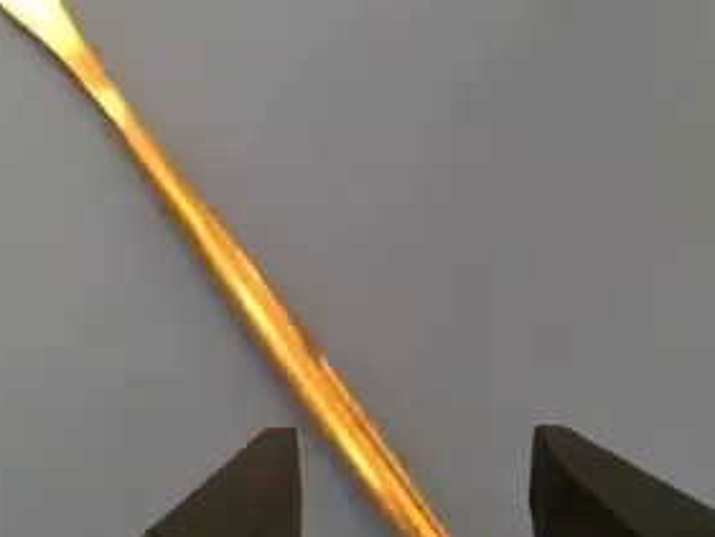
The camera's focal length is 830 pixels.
What's the camera depth reading for the gold spoon at (227, 283)?
It's roughly 17.0 centimeters from the lens.
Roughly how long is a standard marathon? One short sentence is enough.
A standard marathon is about 42.2 kilometres long.
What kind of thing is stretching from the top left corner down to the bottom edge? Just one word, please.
Utensil
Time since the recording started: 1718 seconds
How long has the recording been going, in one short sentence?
The recording has been going for 1718 seconds.
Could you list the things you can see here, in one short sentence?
I can see a shiny gold utensil, a plain grey surface and two dark gripper fingers.
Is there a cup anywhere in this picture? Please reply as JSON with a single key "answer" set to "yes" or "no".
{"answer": "no"}
